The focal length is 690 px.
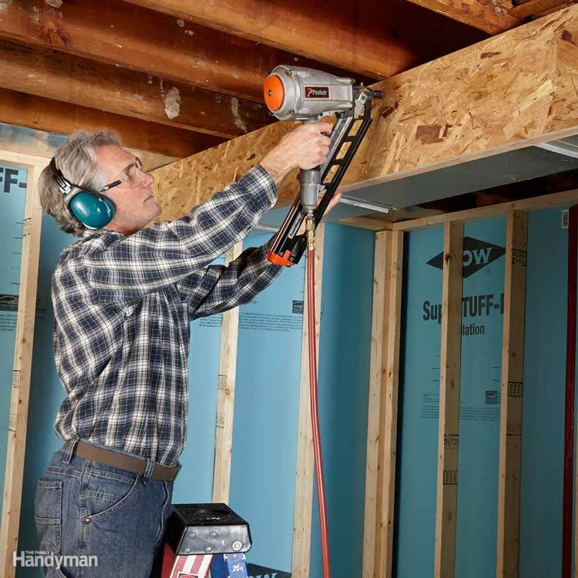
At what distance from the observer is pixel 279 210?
2.68 m

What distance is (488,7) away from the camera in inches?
70.9

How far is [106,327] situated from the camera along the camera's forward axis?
1.82 m

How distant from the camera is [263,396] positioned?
11.9ft

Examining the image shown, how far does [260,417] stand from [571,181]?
1.93 m

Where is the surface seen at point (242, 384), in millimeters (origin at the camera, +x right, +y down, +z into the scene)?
(-242, 497, 3574)

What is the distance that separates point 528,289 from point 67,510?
100 inches

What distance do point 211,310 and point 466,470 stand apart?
6.95 feet

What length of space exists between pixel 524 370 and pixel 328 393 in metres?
1.07

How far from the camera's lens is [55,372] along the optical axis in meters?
3.10

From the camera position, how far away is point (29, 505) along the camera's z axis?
2947mm

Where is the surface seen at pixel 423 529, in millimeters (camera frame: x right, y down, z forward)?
(754, 1341, 3842)

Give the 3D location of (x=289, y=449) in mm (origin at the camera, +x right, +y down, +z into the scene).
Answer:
(5, 861, 3680)

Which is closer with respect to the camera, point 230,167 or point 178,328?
point 178,328

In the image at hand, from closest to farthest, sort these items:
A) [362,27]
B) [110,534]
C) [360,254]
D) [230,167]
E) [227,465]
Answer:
[110,534] → [362,27] → [230,167] → [227,465] → [360,254]

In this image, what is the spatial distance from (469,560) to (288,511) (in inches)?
38.2

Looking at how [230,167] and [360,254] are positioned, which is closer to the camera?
[230,167]

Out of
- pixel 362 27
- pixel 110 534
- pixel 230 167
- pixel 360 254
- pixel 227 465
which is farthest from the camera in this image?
pixel 360 254

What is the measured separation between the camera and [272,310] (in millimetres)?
3674

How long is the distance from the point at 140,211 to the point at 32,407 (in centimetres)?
142

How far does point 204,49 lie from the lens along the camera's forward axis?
88.5 inches

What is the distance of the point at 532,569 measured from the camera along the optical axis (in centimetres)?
329
